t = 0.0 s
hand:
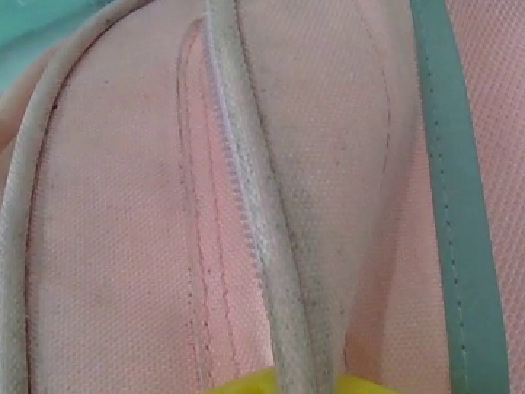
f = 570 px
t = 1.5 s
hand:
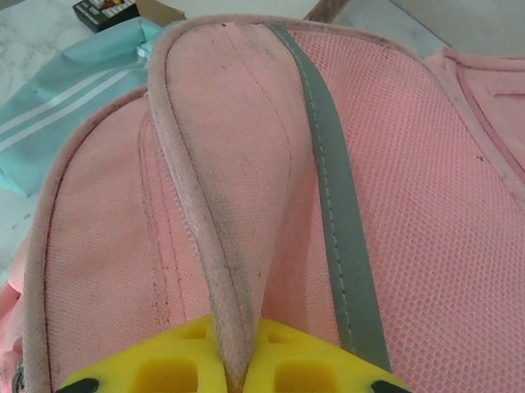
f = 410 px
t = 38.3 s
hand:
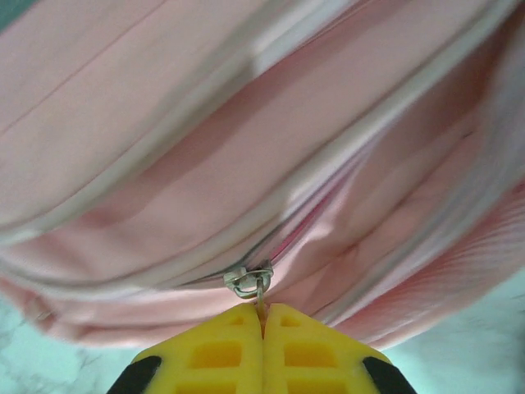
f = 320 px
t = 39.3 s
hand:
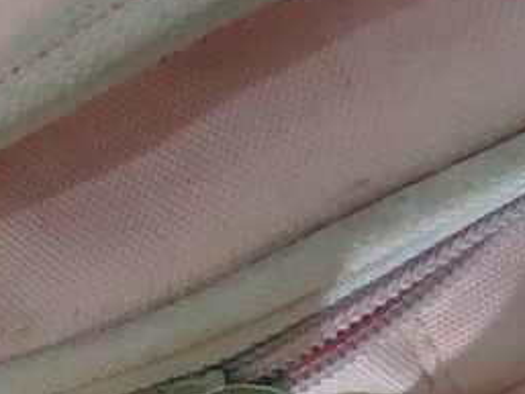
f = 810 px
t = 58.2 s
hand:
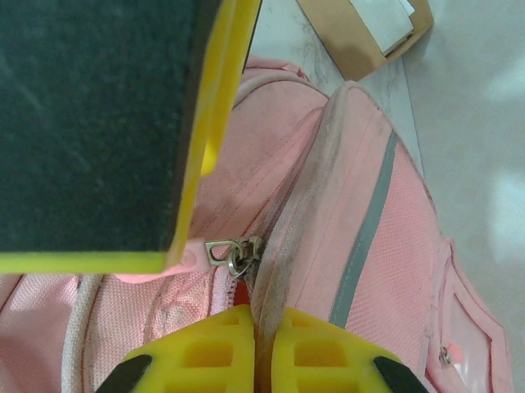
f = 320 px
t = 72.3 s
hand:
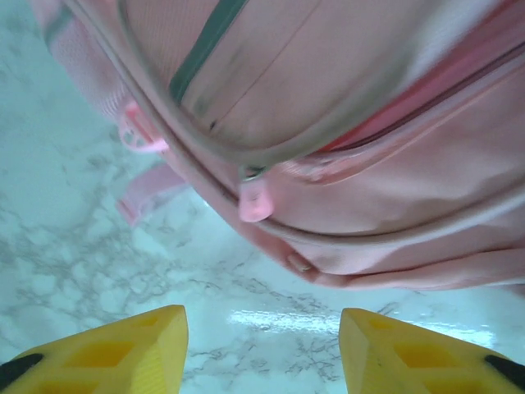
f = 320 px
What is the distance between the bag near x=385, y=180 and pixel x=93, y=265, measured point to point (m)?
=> I'd say 0.294 m.
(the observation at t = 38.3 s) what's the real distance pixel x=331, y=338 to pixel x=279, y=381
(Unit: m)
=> Straight line: 0.019 m.
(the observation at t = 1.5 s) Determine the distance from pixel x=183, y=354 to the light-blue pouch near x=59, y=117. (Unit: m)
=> I get 0.379 m.
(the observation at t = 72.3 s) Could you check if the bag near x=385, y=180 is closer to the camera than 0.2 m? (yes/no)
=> yes
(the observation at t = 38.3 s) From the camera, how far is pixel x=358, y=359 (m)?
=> 0.063 m, roughly.
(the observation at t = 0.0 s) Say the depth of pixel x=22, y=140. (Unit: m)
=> I'd estimate 0.120 m.
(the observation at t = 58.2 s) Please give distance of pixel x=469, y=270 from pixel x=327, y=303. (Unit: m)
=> Around 0.384 m, point to point.
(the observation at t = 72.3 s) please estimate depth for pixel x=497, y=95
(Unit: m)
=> The depth is 0.091 m.
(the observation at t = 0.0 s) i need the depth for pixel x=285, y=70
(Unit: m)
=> Looks like 0.108 m.
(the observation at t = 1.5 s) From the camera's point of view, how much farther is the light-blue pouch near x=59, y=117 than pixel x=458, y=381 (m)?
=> It's 0.261 m deeper.
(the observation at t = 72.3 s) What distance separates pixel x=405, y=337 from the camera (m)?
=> It's roughly 0.072 m from the lens.
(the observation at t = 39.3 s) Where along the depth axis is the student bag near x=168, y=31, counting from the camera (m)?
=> Around 0.084 m.
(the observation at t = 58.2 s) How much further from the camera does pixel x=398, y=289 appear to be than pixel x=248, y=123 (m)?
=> Roughly 0.030 m farther from the camera.
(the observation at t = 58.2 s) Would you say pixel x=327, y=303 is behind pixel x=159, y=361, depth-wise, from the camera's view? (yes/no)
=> yes
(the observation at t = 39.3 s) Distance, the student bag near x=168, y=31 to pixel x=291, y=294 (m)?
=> 0.032 m or so.
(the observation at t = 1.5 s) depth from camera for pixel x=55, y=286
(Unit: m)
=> It's about 0.101 m away.
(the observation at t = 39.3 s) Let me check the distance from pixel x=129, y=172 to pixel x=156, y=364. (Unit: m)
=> Approximately 0.024 m.
